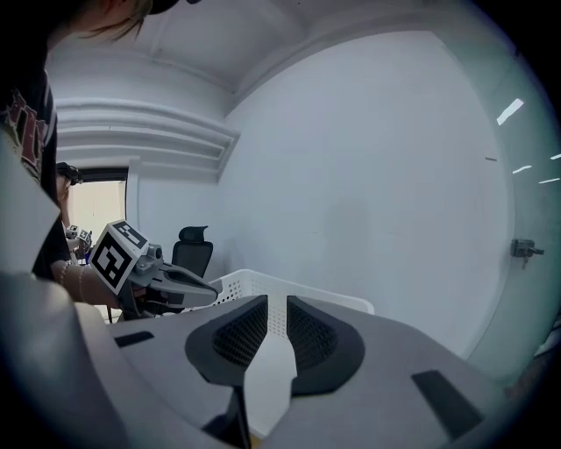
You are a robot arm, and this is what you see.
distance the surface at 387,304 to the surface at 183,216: 1930 millimetres
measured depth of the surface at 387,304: 550 millimetres
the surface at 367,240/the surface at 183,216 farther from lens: the surface at 183,216
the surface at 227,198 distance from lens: 1434 millimetres
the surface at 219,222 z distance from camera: 1607 millimetres
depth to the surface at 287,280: 978 millimetres
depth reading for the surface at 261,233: 1120 millimetres
